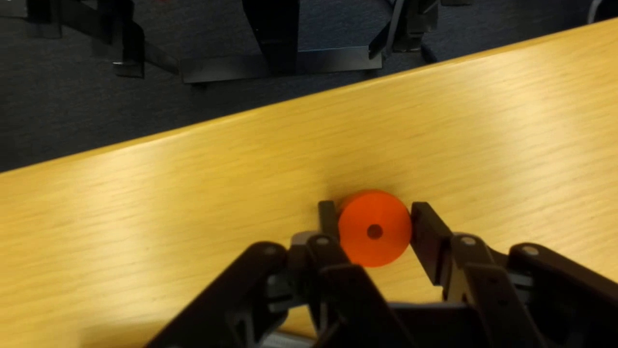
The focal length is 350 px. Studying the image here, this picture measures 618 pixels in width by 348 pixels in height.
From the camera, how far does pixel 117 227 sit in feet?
0.58

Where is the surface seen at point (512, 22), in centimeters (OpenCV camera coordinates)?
(64.0, -48.5, 112.1)

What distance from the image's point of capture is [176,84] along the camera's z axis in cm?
113.9

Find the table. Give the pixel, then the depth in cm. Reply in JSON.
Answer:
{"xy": [193, 202], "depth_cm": 17.8}

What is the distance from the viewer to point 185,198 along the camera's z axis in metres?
0.18

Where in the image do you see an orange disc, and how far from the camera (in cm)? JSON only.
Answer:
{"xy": [375, 220], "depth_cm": 16.2}

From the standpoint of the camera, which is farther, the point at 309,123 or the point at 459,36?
the point at 459,36

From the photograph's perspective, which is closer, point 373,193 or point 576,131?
point 373,193

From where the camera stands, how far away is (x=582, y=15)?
1.12m

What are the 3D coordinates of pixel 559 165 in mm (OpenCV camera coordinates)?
(129, -6, 183)

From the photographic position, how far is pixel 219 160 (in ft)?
0.58

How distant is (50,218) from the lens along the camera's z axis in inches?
6.95

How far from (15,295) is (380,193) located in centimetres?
19.1

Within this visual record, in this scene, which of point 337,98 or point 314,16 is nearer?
point 337,98

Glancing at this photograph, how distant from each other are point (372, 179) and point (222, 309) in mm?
109

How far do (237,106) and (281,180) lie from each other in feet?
3.36

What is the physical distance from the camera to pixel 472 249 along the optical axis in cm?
12.1

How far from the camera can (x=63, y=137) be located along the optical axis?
46.06 inches
